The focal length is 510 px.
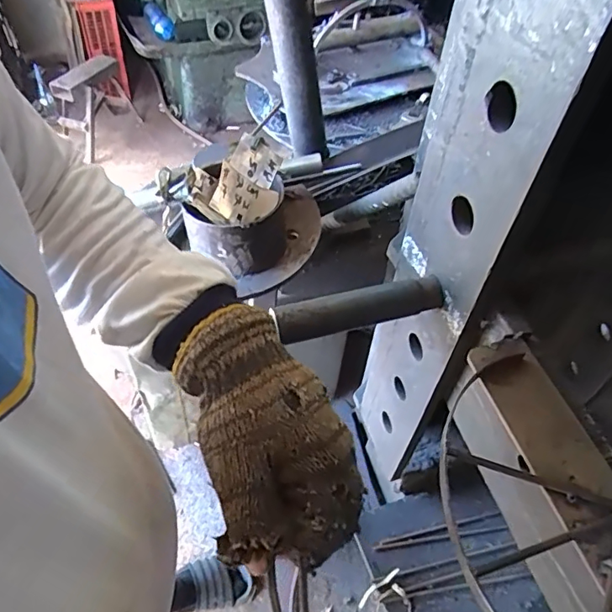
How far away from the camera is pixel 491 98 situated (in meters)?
0.365

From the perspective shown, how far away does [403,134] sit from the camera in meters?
0.848

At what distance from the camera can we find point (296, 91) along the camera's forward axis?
2.206ft

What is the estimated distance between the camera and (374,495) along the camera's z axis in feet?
2.986

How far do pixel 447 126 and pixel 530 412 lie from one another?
0.234m

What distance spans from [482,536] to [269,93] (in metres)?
0.866

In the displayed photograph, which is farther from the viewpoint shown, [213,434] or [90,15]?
[90,15]

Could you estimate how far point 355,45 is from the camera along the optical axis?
103.1 centimetres

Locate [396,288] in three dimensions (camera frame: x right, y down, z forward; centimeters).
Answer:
(8.4, -1.6, 47.6)

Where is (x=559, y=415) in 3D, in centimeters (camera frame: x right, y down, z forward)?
(18.0, 7.8, 36.4)

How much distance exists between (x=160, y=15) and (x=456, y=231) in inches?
86.55

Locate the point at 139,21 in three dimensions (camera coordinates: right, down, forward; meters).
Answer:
(-0.714, -1.223, 2.206)

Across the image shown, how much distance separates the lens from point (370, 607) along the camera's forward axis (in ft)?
2.640

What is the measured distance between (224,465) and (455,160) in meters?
0.299

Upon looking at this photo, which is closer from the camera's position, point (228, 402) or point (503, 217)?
point (228, 402)

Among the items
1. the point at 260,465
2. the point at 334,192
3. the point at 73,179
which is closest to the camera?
the point at 260,465

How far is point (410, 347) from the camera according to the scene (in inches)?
23.08

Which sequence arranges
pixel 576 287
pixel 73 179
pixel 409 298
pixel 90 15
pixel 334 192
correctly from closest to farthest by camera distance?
pixel 73 179, pixel 409 298, pixel 576 287, pixel 334 192, pixel 90 15

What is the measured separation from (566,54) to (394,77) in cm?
74.3

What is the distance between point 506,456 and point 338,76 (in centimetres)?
77.5

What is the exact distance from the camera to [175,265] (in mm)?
349

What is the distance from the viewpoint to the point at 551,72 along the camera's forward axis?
11.90 inches

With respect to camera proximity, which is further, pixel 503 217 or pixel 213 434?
pixel 503 217
